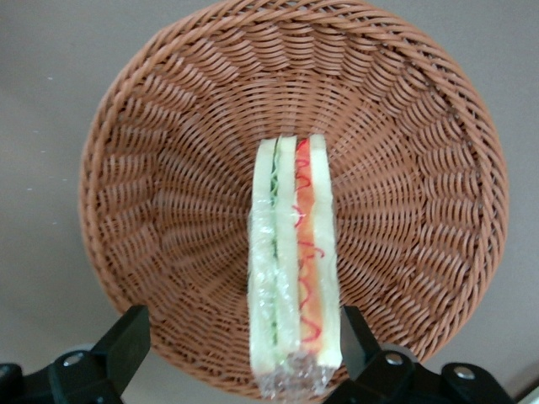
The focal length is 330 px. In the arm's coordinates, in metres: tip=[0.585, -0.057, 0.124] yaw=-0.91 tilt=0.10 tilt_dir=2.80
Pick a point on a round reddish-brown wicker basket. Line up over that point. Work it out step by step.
Round reddish-brown wicker basket: pixel (152, 151)
Where the gripper would land: (253, 290)
Error right in the image: about -0.089 m
Error up in the image: about 0.074 m
Image right, in the arm's axes = (cos(yaw), sin(yaw)) = (cos(-0.91), sin(-0.91)) = (0.614, -0.790)
Image up, in the arm's axes = (-sin(yaw), cos(yaw)) = (0.790, 0.614)
Move = error right * image right + error up * image up = -0.089 * (0.614, -0.790) + 0.074 * (0.790, 0.614) = (0.004, 0.116) m
Goal = tip + move = (0.585, -0.057) + (0.004, 0.116) = (0.589, 0.059) m
Length of the move = sqrt(0.004^2 + 0.116^2) = 0.116 m
Lined up before the move (within 0.02 m)? 0.116 >= 0.02, so no
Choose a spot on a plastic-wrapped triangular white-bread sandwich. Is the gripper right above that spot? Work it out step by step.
Plastic-wrapped triangular white-bread sandwich: pixel (294, 268)
Where the gripper would land: (253, 290)
Error right in the image: about 0.023 m
Error up in the image: about 0.013 m
Image right, in the arm's axes = (cos(yaw), sin(yaw)) = (cos(-0.91), sin(-0.91)) = (0.614, -0.790)
Image up, in the arm's axes = (-sin(yaw), cos(yaw)) = (0.790, 0.614)
Move = error right * image right + error up * image up = 0.023 * (0.614, -0.790) + 0.013 * (0.790, 0.614) = (0.024, -0.010) m
Goal = tip + move = (0.585, -0.057) + (0.024, -0.010) = (0.609, -0.067) m
Length of the move = sqrt(0.024^2 + (-0.010)^2) = 0.026 m
Lined up (within 0.02 m)? 0.026 >= 0.02, so no
